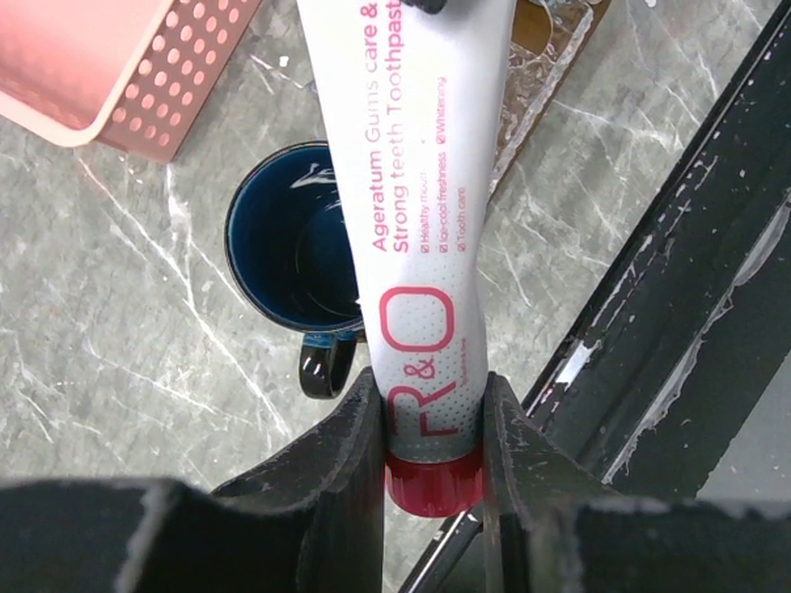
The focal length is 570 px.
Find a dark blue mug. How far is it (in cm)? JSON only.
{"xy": [290, 255], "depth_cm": 32.0}
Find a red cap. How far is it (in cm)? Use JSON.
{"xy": [435, 490], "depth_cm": 7.4}
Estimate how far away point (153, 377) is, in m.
0.375
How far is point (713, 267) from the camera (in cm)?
36.4
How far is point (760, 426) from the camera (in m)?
0.362
